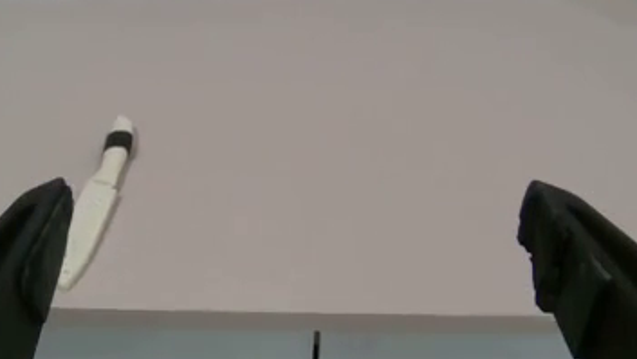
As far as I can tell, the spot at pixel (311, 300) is 38.3 centimetres from the camera.
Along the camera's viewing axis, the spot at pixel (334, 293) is 38.8 centimetres out.
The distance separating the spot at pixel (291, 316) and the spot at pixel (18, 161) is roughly 27.9 centimetres.
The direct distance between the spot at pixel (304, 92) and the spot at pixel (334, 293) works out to 25.5 centimetres.
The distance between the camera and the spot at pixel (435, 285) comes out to 39.6 centimetres.
